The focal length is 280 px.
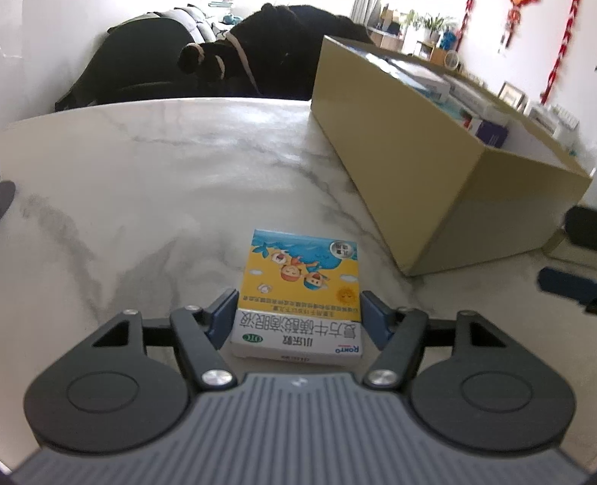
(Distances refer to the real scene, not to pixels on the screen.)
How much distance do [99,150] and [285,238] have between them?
237mm

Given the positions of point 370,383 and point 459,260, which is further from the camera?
point 459,260

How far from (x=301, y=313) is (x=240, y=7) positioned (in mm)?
4535

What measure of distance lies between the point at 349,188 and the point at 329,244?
105mm

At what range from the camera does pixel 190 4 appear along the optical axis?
69.88 inches

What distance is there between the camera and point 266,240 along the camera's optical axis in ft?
0.547

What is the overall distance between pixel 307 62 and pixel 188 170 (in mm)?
712

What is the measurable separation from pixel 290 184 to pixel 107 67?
91.0 cm

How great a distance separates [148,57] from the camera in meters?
0.691

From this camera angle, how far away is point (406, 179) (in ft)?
0.598

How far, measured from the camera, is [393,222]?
0.668 feet

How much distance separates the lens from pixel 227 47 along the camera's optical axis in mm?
644

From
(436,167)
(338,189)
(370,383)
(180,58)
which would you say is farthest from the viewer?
(180,58)

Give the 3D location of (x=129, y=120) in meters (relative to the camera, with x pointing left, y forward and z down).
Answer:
(0.213, 0.283, -0.151)

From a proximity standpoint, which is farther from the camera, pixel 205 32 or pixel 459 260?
pixel 205 32

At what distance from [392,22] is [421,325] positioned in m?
4.730

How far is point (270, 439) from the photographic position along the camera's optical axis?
1.82 inches

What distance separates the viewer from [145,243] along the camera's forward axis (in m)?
0.175

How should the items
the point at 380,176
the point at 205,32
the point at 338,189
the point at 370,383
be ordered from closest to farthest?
the point at 370,383, the point at 380,176, the point at 338,189, the point at 205,32

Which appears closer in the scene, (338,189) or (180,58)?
(338,189)

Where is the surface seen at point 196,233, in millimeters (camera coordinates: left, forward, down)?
(72, 190, -6)

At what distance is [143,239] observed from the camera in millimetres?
178

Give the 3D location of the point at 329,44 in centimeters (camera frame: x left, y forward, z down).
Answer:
(-3.6, 26.7, -22.9)
